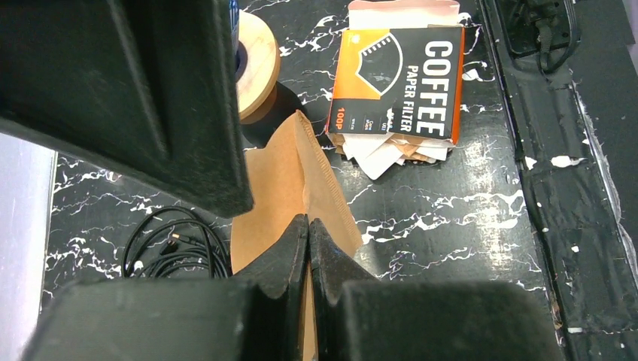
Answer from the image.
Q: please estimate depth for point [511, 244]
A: about 0.338 metres
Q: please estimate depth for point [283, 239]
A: about 0.112 metres
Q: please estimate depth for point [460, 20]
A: about 0.404 metres
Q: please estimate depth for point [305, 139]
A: about 0.183 metres
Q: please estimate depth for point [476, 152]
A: about 0.367 metres
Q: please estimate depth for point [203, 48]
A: about 0.086 metres
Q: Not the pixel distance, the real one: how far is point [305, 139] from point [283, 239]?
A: about 0.084 metres
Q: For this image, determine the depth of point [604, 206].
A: about 0.322 metres
